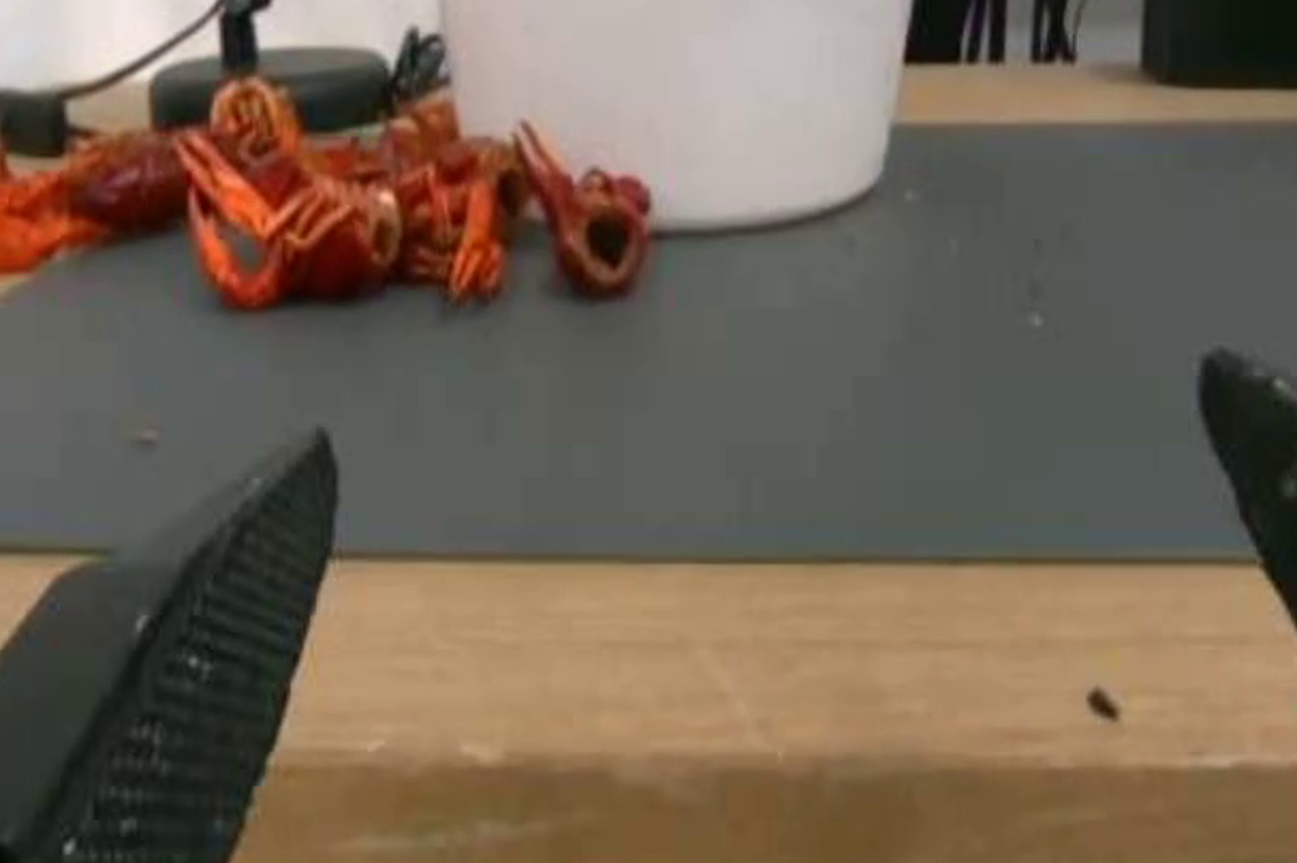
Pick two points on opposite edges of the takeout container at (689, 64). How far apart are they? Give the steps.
Real size ≈ 17.9 cm
Opposite edges: (451, 67), (899, 62)
Size in the image = sqrt((899 - 451)^2 + (67 - 62)^2) = 448 px
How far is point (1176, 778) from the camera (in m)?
0.16
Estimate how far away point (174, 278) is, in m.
0.37
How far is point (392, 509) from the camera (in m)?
0.23
